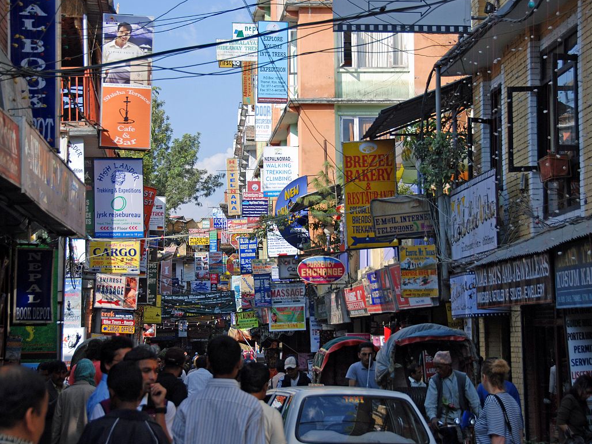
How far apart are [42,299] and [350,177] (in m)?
8.57

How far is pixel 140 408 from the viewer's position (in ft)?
18.6

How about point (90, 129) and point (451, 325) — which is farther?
point (90, 129)

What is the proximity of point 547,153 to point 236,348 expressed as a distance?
8.72 meters

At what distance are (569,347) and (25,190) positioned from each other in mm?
7109

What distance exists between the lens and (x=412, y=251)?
1531 centimetres

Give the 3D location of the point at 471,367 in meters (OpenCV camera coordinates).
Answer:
(2.81, 2.33, 12.75)

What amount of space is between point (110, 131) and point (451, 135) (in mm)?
8317

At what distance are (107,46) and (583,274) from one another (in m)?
13.1

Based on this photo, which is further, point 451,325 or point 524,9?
point 451,325

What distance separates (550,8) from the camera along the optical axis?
1223 centimetres

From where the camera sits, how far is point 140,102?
763 inches

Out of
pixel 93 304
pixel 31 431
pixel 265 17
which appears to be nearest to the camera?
pixel 31 431

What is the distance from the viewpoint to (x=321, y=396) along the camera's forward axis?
8.11m

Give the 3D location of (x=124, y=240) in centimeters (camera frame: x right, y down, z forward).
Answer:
(-490, 53, 2271)

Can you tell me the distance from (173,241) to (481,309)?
2666 inches

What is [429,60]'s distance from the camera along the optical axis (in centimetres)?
3184

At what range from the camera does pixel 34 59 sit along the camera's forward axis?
11968 millimetres

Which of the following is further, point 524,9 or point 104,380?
point 524,9

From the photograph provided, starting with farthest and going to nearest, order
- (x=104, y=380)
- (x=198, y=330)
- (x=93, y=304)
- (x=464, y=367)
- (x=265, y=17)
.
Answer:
(x=198, y=330)
(x=265, y=17)
(x=93, y=304)
(x=464, y=367)
(x=104, y=380)

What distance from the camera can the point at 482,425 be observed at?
25.9 ft

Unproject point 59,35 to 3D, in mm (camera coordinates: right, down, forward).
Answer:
(-3682, -2890, 12397)

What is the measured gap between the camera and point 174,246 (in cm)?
7809
